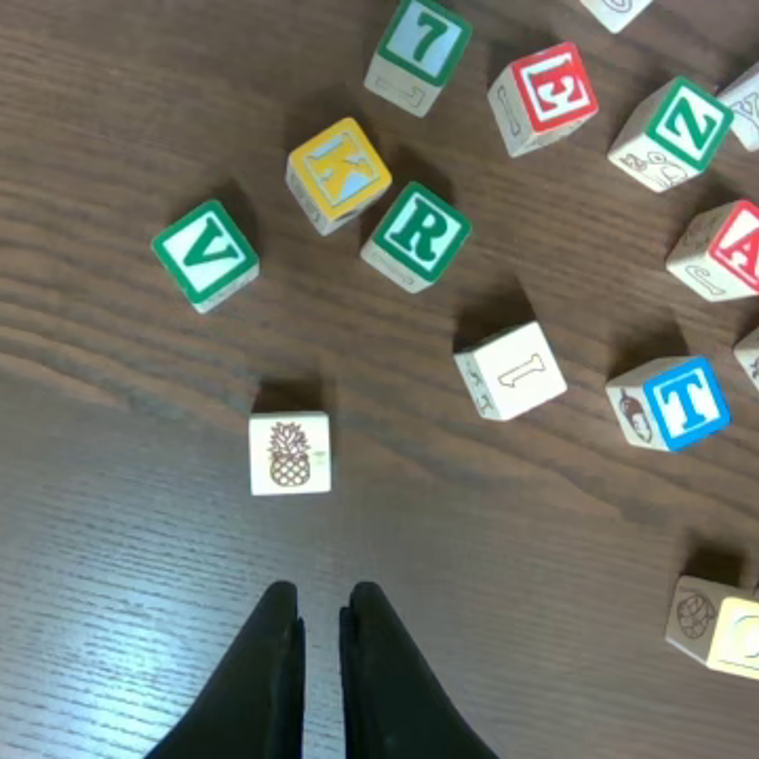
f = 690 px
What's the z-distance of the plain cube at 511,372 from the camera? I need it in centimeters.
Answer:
26.7 centimeters.
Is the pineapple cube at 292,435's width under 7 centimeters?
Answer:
Yes.
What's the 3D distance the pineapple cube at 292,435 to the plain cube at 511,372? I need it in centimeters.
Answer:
8.9 centimeters.
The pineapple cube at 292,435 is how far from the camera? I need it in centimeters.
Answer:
25.9 centimeters.
